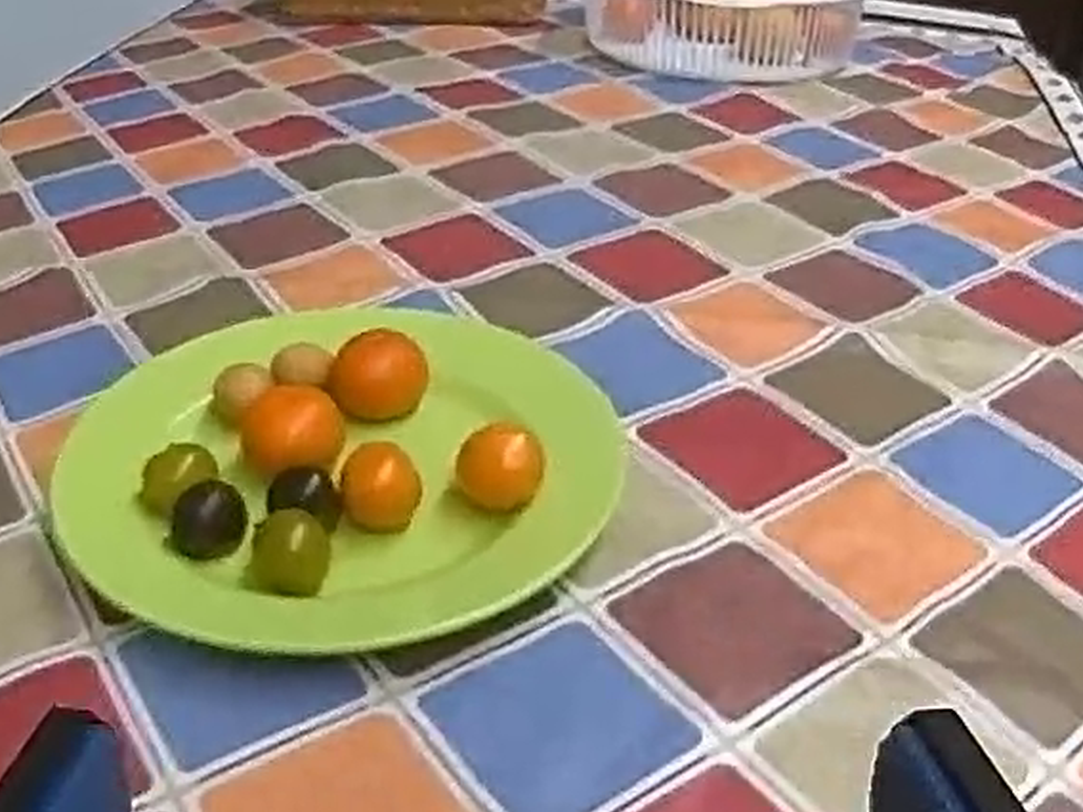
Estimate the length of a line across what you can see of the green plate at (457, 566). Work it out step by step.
Physical size ≈ 21.9 cm
Edge pixels: (52, 482), (619, 482)
Size in pixels = 619 - 52 = 567 px
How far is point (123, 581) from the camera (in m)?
0.39
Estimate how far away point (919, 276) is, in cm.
63.2
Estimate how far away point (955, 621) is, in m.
0.40
